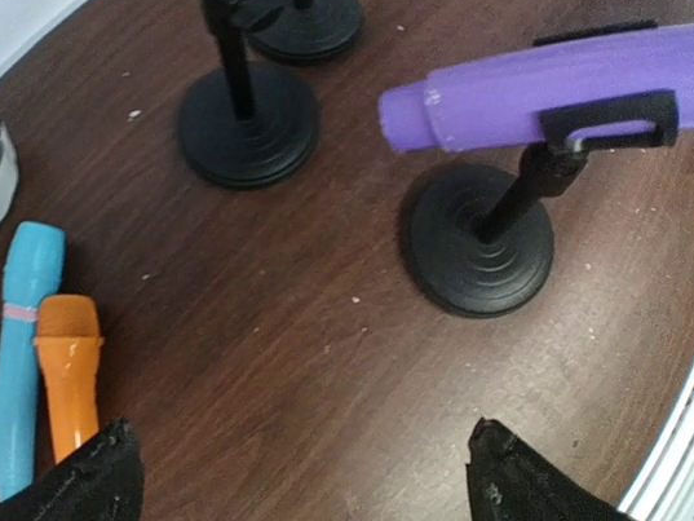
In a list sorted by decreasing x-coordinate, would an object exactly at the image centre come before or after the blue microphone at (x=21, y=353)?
before
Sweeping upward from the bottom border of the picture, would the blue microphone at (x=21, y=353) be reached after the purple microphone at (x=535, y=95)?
no
